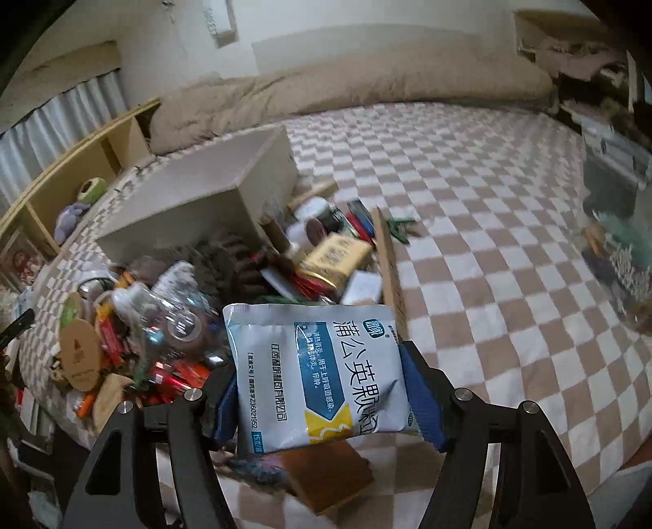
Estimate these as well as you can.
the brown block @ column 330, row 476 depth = 11.8 centimetres
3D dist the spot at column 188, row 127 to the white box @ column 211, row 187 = 95.5 centimetres
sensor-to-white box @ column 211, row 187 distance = 24.2 centimetres
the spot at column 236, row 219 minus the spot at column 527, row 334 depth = 7.3 centimetres
